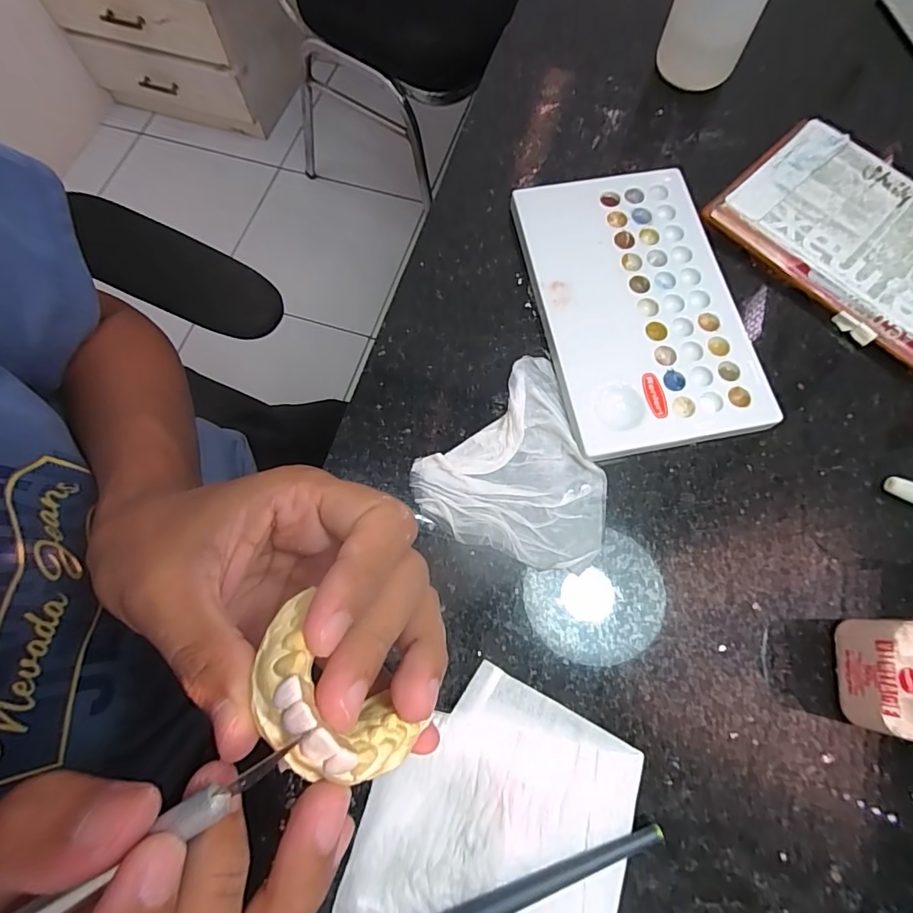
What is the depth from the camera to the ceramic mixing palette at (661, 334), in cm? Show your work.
Edge pixels: (607, 176), (683, 445)
Actual size across the view ≈ 14.1 cm
Size in the image = √((683 - 607)² + (445 - 176)²) = 280 px
Focal length ≈ 490 px
Depth = focal length · actual size / size in the image = 490 · 14.1 / 280 = 24.7 cm
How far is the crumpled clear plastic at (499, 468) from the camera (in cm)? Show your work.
Edge pixels: (530, 356), (530, 567)
Actual size across the view ≈ 9.6 cm
Size in the image = 567 - 356 = 211 px
Depth = focal length · actual size / size in the image = 490 · 9.6 / 211 = 22.3 cm
